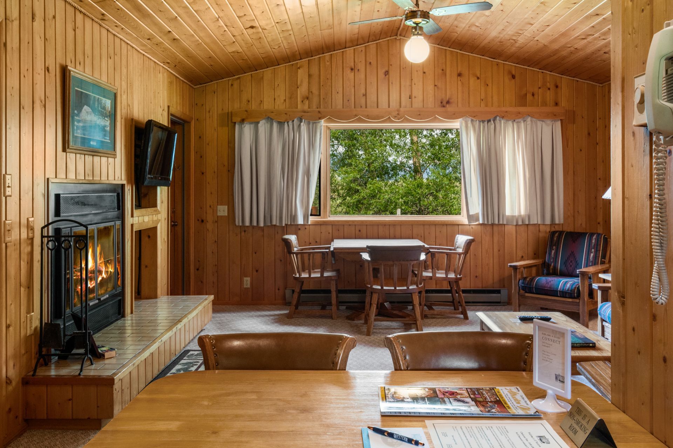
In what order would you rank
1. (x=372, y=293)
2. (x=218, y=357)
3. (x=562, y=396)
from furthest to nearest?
(x=372, y=293)
(x=218, y=357)
(x=562, y=396)

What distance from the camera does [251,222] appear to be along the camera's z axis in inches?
227

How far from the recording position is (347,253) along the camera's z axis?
5082mm

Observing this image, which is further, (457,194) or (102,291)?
(457,194)

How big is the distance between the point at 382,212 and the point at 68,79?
11.9 feet

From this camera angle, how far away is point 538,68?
18.9ft

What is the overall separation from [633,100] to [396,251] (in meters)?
3.16

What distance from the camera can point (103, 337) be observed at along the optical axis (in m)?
3.42

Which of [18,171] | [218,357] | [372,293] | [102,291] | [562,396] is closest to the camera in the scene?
[562,396]

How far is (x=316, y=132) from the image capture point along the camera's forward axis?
18.9 feet

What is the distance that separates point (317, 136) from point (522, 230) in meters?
2.51

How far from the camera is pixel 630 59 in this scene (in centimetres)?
119

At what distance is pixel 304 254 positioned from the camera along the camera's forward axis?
552 centimetres

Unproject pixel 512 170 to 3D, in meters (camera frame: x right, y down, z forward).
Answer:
(1.93, -0.59, 5.74)

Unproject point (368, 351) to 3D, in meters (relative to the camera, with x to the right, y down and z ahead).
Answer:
(0.25, 0.99, 4.04)

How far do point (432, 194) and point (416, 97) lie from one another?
111cm

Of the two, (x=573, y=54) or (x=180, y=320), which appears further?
(x=573, y=54)

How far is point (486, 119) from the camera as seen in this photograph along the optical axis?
575cm

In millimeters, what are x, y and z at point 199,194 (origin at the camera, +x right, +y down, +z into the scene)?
(-1537, -333, 5863)

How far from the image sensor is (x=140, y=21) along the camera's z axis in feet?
12.4

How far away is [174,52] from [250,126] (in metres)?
1.35

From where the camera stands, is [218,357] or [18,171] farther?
[18,171]

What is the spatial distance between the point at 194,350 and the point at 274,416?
307cm
